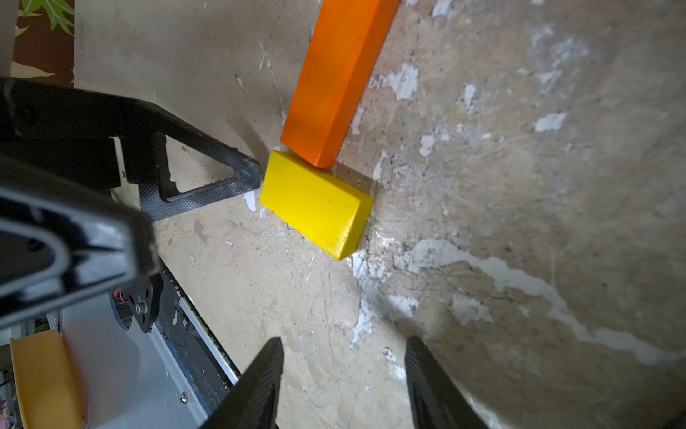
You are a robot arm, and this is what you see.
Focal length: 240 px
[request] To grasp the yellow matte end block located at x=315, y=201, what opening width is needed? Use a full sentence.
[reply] The yellow matte end block located at x=315, y=201 is roughly 3.1 centimeters across.
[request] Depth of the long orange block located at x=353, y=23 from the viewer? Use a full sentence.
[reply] The z-distance from the camera to the long orange block located at x=353, y=23 is 9.8 centimeters.
